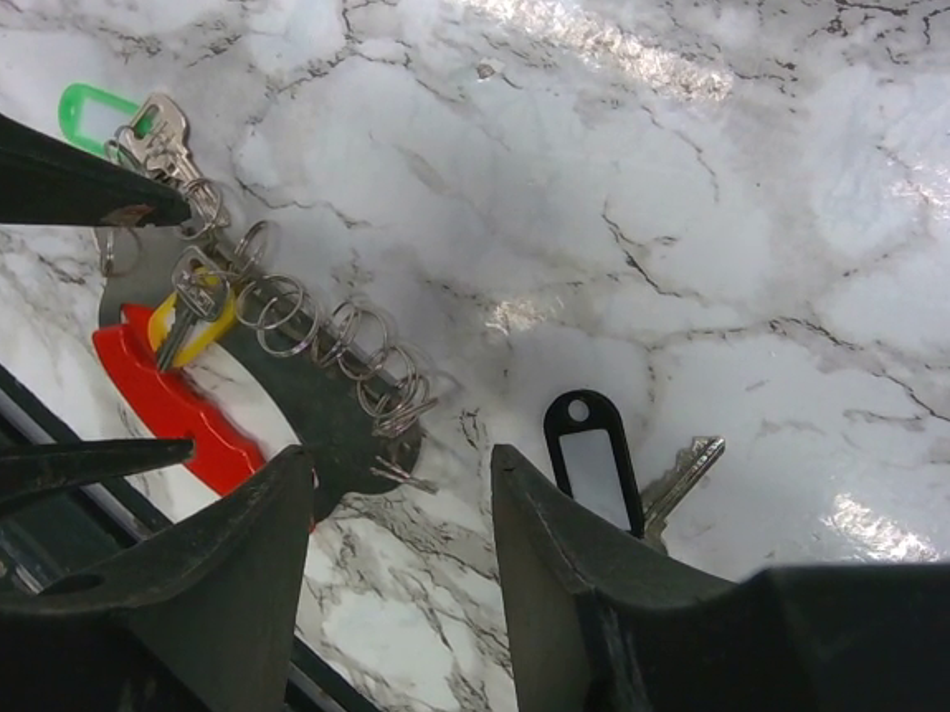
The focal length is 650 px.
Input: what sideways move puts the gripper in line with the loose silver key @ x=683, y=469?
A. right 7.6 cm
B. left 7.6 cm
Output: A. right 7.6 cm
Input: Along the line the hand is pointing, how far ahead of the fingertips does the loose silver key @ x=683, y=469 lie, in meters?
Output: 0.011 m
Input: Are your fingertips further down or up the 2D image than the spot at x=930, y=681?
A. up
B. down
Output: A. up
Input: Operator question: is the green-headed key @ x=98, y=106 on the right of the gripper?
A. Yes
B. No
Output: B. No
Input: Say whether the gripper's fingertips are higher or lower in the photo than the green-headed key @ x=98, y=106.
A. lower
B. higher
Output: A. lower
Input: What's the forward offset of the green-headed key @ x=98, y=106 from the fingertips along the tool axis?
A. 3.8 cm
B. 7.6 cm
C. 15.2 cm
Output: C. 15.2 cm
